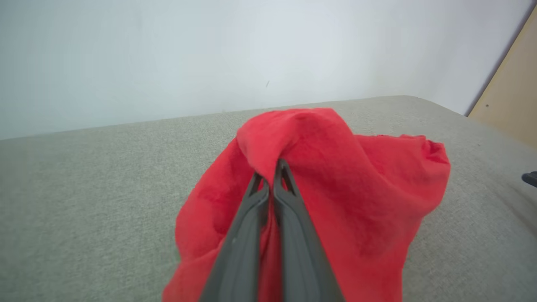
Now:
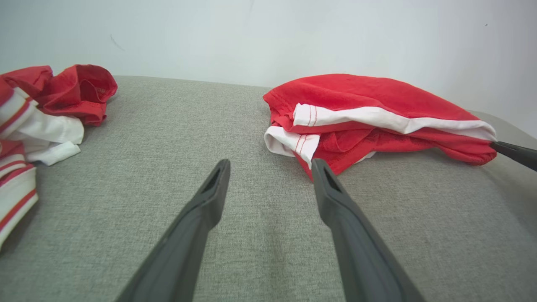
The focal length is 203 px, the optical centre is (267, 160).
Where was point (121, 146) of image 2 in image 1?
out of view
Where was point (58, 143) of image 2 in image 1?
out of view
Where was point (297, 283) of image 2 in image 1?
out of view
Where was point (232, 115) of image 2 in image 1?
[121, 183]
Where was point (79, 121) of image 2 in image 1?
out of view
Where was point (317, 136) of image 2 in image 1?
moved
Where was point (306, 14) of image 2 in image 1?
[211, 29]
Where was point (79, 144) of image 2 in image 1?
out of view
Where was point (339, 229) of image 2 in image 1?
on the gripper
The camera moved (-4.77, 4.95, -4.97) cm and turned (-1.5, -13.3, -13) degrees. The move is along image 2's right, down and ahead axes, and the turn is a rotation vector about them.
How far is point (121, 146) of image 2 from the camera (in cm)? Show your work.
Same point in image 1: out of view, so can't triangulate
Estimated depth ≈ 19.6 cm
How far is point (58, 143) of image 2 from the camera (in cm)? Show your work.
Same point in image 1: out of view, so can't triangulate
Estimated depth ≈ 17.5 cm
